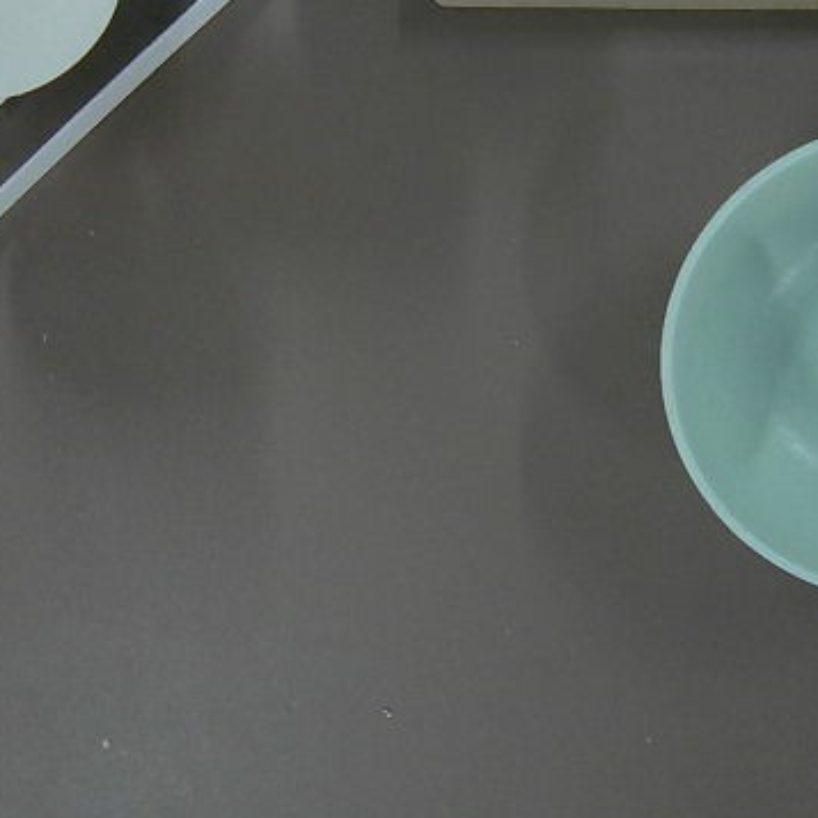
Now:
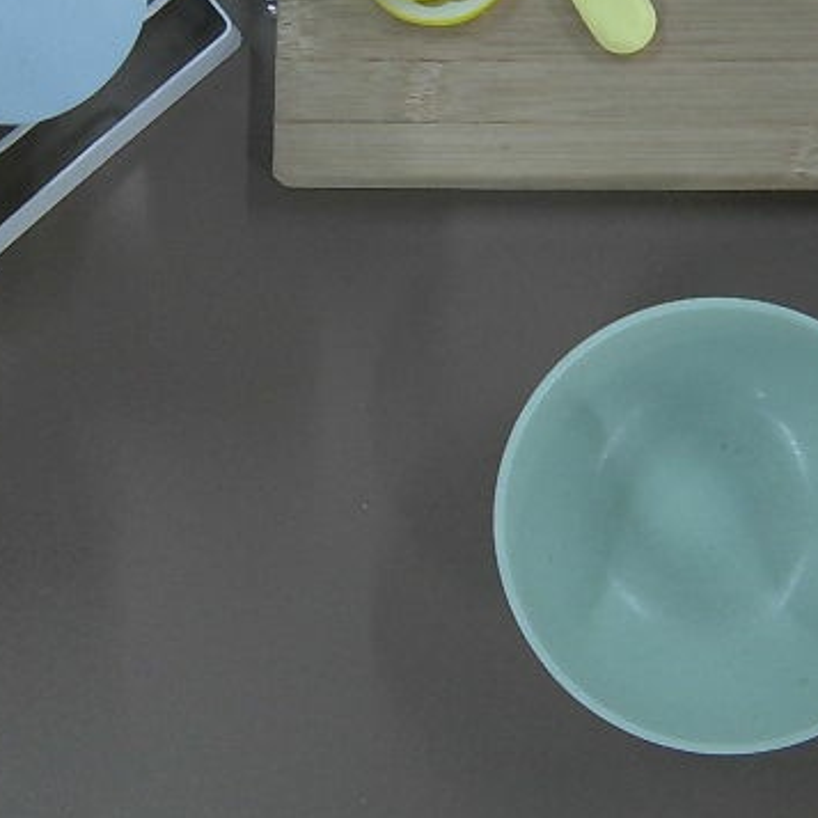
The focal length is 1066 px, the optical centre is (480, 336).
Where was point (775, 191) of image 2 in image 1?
out of view
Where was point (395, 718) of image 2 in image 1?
[543, 554]
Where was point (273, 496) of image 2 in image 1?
[424, 329]
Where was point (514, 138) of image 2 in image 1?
out of view
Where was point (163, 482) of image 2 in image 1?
[314, 312]
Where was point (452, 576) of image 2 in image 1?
[605, 416]
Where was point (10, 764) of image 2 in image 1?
[166, 580]
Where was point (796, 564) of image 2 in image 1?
out of view
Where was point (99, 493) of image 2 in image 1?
[250, 322]
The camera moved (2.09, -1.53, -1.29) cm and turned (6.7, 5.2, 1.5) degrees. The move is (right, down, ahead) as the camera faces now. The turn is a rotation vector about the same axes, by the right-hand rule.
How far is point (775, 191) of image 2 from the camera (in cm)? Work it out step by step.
In image 1: out of view, so can't triangulate
Depth by eye ≈ 38.4 cm
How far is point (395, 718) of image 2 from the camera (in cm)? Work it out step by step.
In image 1: (543, 554)
Lens distortion: small
Corrected for the turn = (543, 554) rotated by (-6.7, -5.2, -1.5) degrees = (454, 687)
Shift in x = 454 − 395 = 59 px
Pixels from centre = 454 − 480 = -26 px
Depth = (focal length × move right − pixels from centre × move ahead) / shift = (1066 × 2.09 − (-26) × (-1.29)) / 59 = (2227.94 − 33.54) / 59 = 2194.4 / 59 = 37.2 cm
